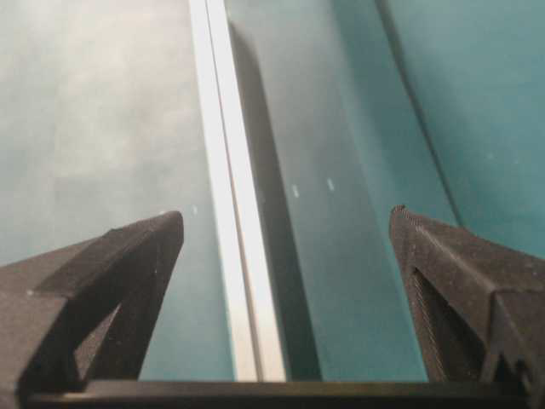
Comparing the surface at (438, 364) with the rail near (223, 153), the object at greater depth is the rail near (223, 153).
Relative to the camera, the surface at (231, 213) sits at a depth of 40.6 cm.
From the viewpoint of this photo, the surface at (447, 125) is 47.8 cm away.
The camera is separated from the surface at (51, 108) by 52.2 cm.
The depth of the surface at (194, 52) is 54.5 cm.
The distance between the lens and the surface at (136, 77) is 53.4 cm.
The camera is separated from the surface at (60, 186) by 47.7 cm.
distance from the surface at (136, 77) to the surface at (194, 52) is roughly 6.2 cm
